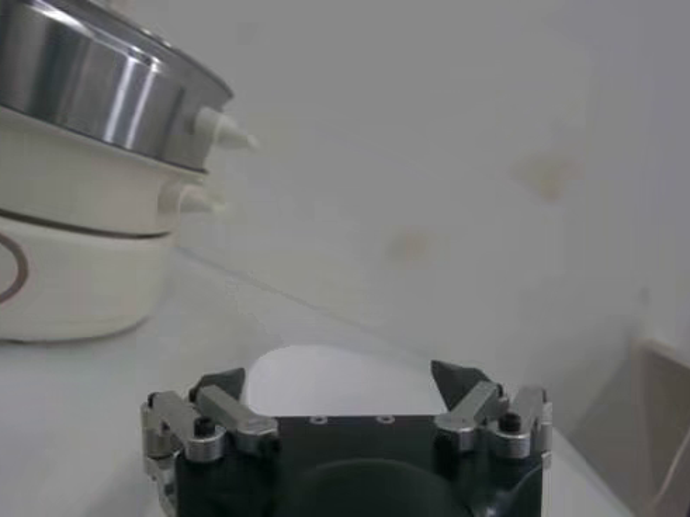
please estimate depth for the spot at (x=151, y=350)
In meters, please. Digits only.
0.369
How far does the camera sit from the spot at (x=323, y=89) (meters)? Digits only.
0.666
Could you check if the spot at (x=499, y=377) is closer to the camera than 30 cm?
No
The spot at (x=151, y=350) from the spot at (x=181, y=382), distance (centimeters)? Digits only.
4.7
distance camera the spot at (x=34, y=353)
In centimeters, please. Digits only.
30.0
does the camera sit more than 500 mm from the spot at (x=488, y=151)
Yes
